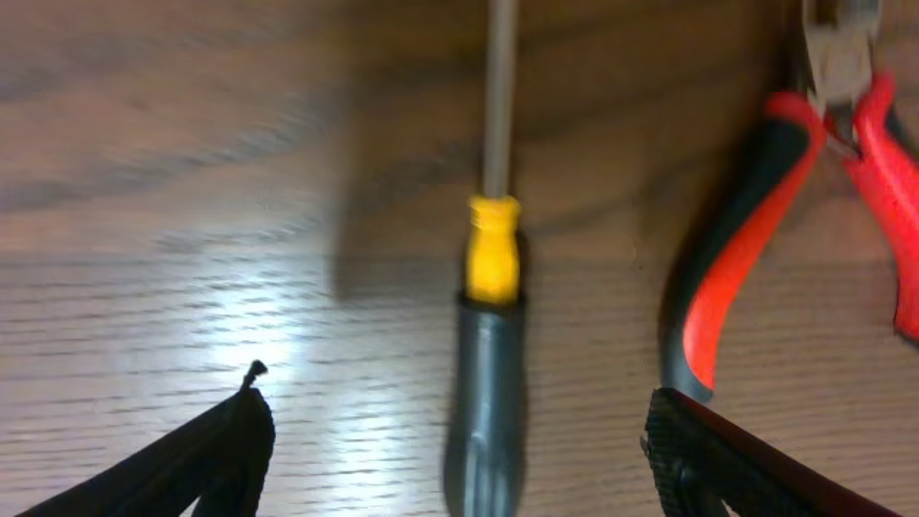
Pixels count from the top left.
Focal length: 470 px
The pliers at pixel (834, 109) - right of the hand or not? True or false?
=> true
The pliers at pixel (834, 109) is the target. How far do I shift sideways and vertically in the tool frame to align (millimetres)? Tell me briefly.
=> Move 84 millimetres to the right and 58 millimetres up.
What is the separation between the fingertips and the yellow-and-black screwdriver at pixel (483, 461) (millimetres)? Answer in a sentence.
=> The yellow-and-black screwdriver at pixel (483, 461) is located 31 millimetres from the end effector's fingertips.
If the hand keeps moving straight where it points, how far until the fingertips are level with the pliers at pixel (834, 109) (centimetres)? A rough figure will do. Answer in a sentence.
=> For the fingertips to be even with the pliers at pixel (834, 109), the arm must advance 3 centimetres.
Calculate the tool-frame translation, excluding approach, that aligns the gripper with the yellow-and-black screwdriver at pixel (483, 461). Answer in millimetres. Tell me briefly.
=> Move 7 millimetres to the right and 26 millimetres down.
